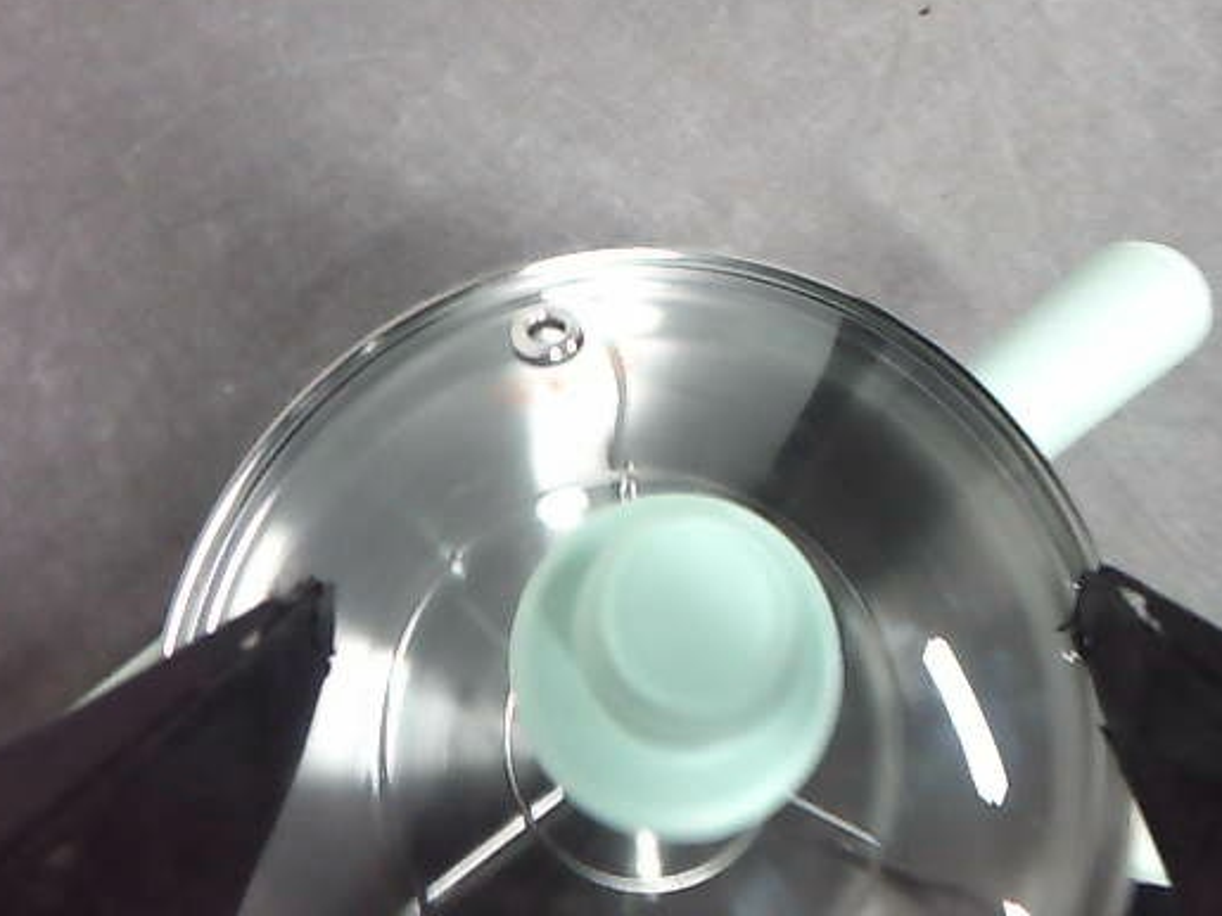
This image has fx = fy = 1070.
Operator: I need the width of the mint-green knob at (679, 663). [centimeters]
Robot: 5.0 centimeters.
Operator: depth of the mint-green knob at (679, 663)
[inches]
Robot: 5.5 inches.
